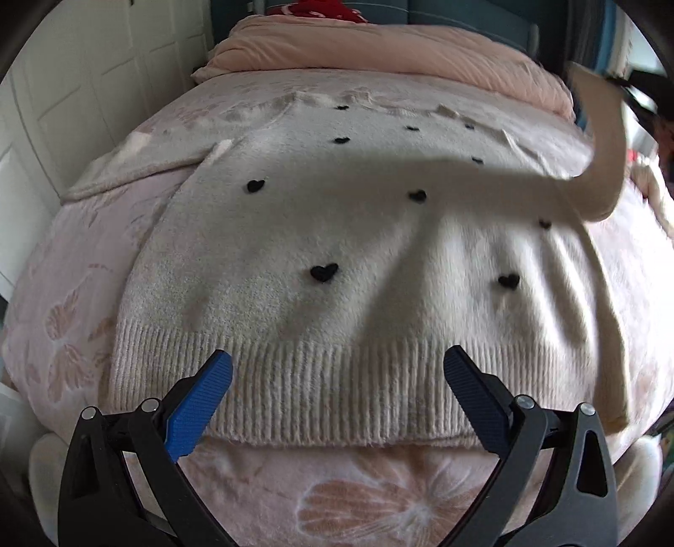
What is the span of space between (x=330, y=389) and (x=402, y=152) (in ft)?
0.892

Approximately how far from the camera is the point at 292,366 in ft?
0.446

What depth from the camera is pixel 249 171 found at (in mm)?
252

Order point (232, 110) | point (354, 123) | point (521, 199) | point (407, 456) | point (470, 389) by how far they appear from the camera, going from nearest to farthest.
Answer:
point (470, 389), point (407, 456), point (521, 199), point (354, 123), point (232, 110)

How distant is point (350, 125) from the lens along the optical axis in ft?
1.095

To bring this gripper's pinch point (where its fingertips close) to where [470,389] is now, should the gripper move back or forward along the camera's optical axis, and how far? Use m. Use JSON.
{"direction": "back", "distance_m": 0.050}

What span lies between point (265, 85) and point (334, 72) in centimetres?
24.1

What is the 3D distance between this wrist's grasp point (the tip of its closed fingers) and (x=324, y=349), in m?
0.015

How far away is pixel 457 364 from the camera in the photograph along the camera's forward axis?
95mm

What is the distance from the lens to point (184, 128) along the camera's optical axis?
1.197 feet

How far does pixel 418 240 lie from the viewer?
0.638 ft

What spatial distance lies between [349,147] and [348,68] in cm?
63.9

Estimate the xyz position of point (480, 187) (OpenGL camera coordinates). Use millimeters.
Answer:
(159, 98, -243)

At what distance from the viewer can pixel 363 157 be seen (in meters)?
0.270

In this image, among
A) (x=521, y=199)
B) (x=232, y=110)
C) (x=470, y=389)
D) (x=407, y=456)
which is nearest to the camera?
(x=470, y=389)

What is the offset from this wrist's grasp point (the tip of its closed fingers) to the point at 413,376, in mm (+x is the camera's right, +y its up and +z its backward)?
(43, -21, -2)

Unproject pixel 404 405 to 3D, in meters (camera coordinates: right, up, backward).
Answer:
(0.037, -0.070, -0.124)

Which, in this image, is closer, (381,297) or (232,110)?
(381,297)

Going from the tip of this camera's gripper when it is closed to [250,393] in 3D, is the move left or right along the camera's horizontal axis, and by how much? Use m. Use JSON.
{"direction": "left", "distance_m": 0.048}

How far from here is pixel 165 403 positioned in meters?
0.063

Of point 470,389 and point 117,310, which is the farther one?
point 117,310

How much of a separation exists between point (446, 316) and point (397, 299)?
0.034m

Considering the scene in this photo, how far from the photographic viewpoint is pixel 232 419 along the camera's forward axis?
4.69 inches

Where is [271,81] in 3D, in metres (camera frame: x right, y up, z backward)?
(-0.177, 0.526, -0.536)

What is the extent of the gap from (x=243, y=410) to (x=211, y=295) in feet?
0.259

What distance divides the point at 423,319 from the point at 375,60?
88.6 centimetres
